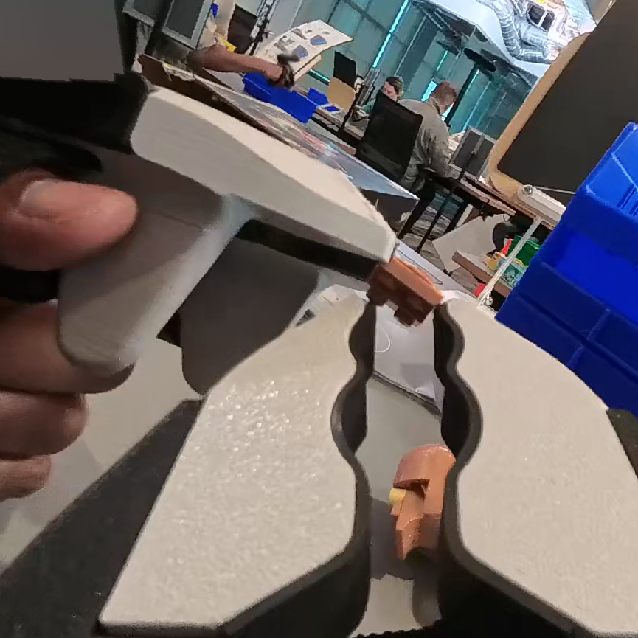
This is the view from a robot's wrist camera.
Checking the spot at pixel column 257, row 73 against the spot at pixel column 44, row 223, the farther from the camera turns out to be the spot at pixel column 257, row 73.
The camera depth at the spot at pixel column 535, row 174 is 703 mm.
In the real scene, the spot at pixel column 198, row 620 and the spot at pixel column 442, row 482 are separated by 190 mm, point to point.
The photo places the spot at pixel column 195, row 595 at a depth of 68 mm.
In the real scene, the spot at pixel column 44, row 223 and the spot at pixel column 195, row 595 are separated by 83 mm, point to point.
The depth of the spot at pixel column 442, row 482 is 239 mm.
The straight-line distance between the spot at pixel column 400, row 452 and the spot at pixel column 535, row 174 is 498 mm.
